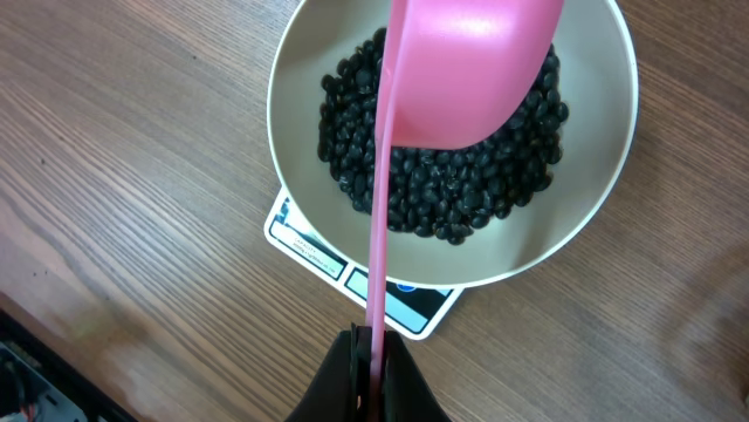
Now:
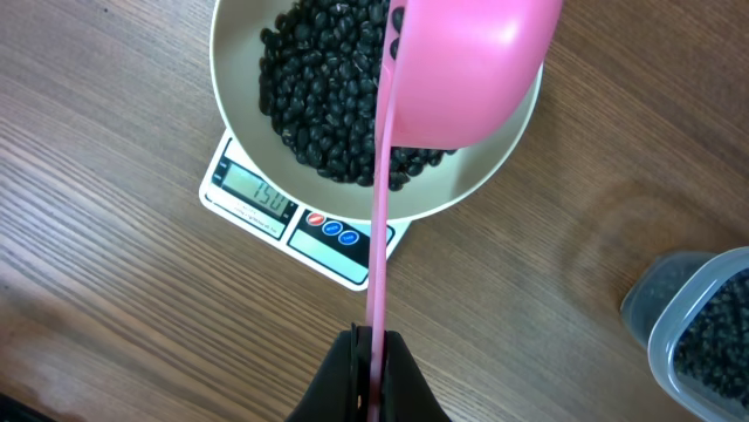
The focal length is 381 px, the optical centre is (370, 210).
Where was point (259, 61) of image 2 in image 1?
[319, 107]
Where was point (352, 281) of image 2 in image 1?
[410, 330]
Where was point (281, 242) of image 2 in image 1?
[339, 282]
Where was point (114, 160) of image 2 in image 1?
[194, 192]
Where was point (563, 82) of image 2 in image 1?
[671, 120]
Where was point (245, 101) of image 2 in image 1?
[302, 150]
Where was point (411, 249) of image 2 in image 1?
[476, 299]
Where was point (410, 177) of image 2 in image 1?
[473, 230]
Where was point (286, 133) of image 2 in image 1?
[343, 180]
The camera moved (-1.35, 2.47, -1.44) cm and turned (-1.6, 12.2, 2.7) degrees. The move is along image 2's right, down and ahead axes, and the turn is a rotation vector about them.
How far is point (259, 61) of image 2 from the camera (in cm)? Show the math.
In image 1: (319, 107)
Lens distortion: small
With the camera's turn undone = (319, 107) rotated by (1.6, -12.2, -2.7) degrees = (226, 94)
Disparity in x = 226 − 259 = -33 px
Pixels from centre = 226 − 370 = -144 px
Depth = (focal length × move right − pixels from centre × move ahead) ÷ disparity = (381 × (-1.35) − (-144) × (-1.44)) ÷ (-33) = (-514.35 − 207.36) ÷ (-33) = -721.71 ÷ (-33) = 21.9 cm
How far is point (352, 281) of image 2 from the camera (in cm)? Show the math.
In image 1: (410, 330)
Lens distortion: small
With the camera's turn undone = (410, 330) rotated by (1.6, -12.2, -2.7) degrees = (334, 318)
Disparity in y = 318 − 281 = 37 px
Pixels from centre = 318 − 210 = 108 px
Depth = (focal length × move down − pixels from centre × move ahead) ÷ disparity = (381 × 2.47 − 108 × (-1.44)) ÷ 37 = (941.07 − (-155.52)) ÷ 37 = 1096.59 ÷ 37 = 29.6 cm
